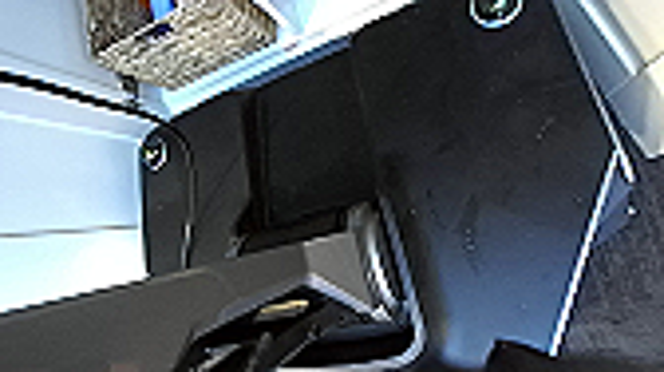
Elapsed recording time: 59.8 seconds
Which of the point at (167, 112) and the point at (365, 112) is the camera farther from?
the point at (167, 112)
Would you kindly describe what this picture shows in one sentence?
The picture shows a tilted, blurry close-up of large black panels and a grey mechanical part, with a woven basket on a light surface near the top.
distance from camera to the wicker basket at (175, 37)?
62.8 cm
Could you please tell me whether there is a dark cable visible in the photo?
Yes, a dark cable curves through the left side of the photo.
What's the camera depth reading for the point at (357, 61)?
46.1 cm
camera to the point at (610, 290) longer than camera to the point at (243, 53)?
no
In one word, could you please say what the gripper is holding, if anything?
Nothing
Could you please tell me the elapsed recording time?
59.8 seconds
